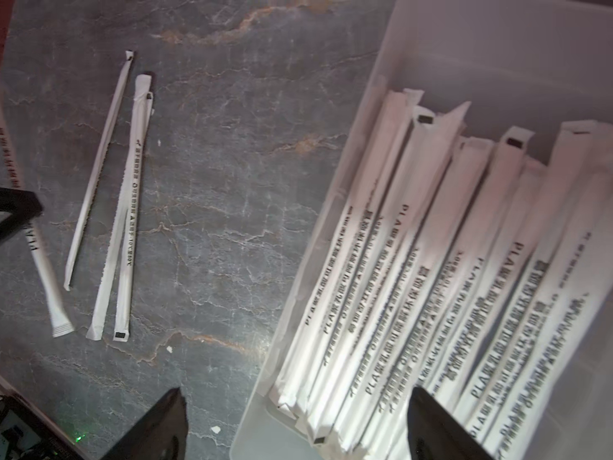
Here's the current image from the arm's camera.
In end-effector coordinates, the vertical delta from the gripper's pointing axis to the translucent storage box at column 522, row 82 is 9.5 centimetres up.
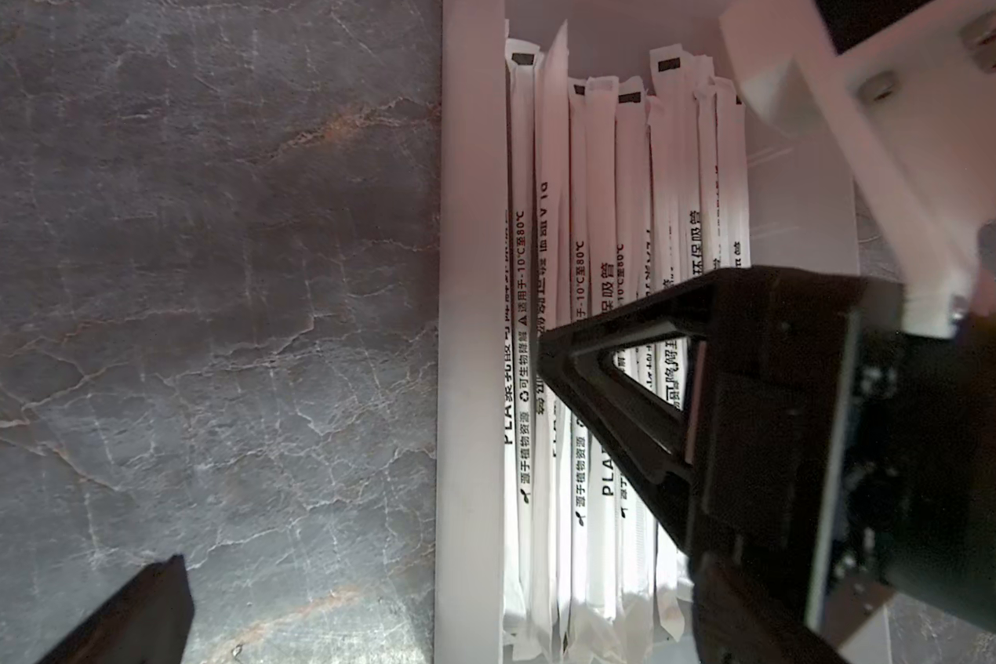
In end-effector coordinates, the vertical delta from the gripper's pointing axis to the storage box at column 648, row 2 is 8.7 centimetres up.
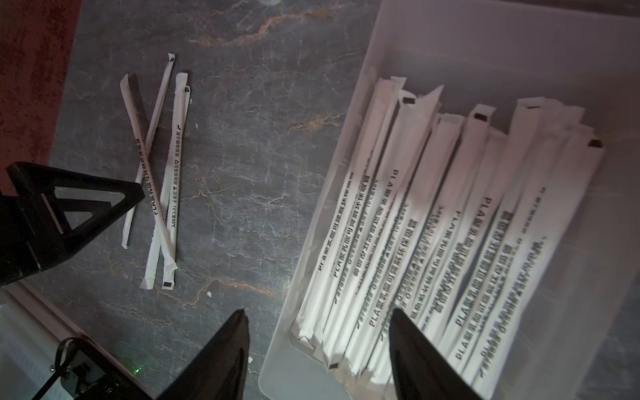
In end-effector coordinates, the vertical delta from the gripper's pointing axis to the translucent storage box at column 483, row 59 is 10.0 centimetres up.
